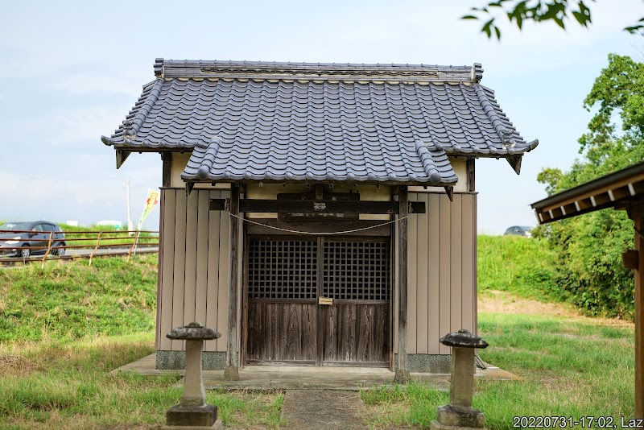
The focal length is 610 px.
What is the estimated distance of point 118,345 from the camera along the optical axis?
13.1m

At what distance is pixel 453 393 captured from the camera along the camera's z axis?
6.94 metres

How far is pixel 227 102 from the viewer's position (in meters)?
11.5

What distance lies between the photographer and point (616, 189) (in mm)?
5824

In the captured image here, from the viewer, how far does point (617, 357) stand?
12.2 m

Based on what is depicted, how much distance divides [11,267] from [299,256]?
11470 mm

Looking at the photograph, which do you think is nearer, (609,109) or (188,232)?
(188,232)

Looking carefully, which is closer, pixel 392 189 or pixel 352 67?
pixel 392 189

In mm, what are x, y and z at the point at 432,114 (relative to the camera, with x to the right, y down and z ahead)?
(2045, -1852, 11211)

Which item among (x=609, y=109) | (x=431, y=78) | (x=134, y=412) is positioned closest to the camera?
(x=134, y=412)

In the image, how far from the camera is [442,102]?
38.3 feet

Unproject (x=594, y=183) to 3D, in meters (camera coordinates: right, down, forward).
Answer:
(2.68, -0.31, 5.97)

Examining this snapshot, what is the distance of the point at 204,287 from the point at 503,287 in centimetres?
1855

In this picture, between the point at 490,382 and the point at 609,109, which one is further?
the point at 609,109

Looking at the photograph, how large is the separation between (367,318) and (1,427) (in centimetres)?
571

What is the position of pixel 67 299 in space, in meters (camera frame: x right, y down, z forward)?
(-7.27, 2.42, 17.31)

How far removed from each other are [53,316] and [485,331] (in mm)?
12021

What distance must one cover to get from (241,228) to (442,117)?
4.21m

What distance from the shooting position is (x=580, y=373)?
11.0 metres

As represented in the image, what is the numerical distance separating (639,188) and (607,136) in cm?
1458

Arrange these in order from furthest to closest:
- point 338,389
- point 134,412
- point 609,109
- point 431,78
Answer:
point 609,109, point 431,78, point 338,389, point 134,412

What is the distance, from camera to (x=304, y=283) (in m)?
10.5

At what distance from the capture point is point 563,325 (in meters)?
18.7
